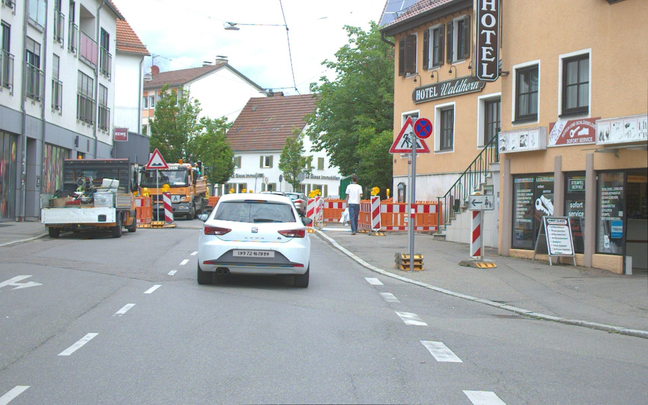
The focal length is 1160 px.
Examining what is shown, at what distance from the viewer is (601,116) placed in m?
24.2

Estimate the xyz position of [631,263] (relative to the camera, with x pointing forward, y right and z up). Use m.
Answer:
(23.08, 6.18, -1.29)

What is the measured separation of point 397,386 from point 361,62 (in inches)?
1716

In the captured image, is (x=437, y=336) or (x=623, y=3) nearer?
(x=437, y=336)

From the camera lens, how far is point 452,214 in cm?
3733

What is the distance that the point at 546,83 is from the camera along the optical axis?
27062 mm

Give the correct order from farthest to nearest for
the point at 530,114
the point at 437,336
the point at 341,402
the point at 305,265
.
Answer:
the point at 530,114, the point at 305,265, the point at 437,336, the point at 341,402

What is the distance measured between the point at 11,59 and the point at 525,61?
1886 cm

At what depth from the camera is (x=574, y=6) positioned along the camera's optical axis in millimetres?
25318

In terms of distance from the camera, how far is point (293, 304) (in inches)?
622

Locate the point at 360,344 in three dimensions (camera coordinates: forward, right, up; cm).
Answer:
(1149, 38, -145)

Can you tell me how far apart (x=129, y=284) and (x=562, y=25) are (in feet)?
40.9

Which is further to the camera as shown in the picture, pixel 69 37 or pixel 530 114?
pixel 69 37

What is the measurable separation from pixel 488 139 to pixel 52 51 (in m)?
18.4

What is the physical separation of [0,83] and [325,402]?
102 ft

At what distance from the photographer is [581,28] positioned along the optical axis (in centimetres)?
2500

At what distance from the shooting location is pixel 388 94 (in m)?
51.3

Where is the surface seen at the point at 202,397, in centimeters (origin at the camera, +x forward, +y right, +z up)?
(838, -86, -143)

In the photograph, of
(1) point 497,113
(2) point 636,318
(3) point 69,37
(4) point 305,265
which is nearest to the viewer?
(2) point 636,318

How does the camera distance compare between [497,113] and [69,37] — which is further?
[69,37]

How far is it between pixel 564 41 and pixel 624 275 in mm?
5593

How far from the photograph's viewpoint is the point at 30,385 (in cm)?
870

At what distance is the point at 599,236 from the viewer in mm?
24009
